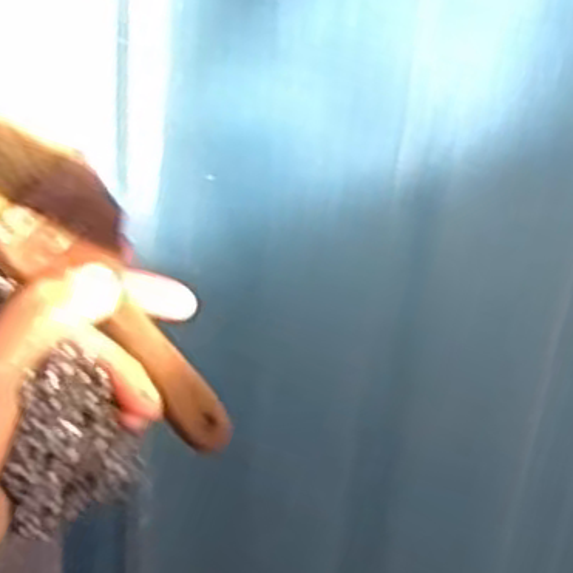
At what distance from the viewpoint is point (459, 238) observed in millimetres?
818

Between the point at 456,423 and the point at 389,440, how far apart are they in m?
0.063

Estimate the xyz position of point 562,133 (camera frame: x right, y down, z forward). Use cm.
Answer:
(20.1, -11.1, 73.6)

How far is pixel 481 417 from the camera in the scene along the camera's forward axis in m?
0.905

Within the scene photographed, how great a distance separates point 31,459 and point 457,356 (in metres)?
0.573

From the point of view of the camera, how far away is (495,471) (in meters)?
0.918

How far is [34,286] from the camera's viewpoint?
358 mm

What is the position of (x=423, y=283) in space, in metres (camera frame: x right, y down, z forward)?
(0.115, -0.002, 0.845)

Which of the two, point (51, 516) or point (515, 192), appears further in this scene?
point (515, 192)

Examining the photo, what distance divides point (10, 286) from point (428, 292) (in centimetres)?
52.9

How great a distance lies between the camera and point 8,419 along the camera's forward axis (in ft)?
1.146

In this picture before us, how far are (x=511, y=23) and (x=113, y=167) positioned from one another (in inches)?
13.70

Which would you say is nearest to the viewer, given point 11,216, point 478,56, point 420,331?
point 11,216

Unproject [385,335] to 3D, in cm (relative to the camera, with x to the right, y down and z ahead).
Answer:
(8.6, 4.3, 87.4)

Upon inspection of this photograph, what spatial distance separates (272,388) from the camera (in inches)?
34.90

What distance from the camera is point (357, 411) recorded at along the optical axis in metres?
0.906

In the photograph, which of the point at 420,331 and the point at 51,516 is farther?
the point at 420,331

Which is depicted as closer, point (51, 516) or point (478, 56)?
point (51, 516)

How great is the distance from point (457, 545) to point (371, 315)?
254mm

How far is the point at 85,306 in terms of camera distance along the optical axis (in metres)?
0.365

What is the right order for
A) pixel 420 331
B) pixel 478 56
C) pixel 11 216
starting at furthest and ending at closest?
pixel 420 331 → pixel 478 56 → pixel 11 216

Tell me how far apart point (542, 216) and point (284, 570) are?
41.5 cm

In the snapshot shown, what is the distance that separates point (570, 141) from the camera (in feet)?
2.413
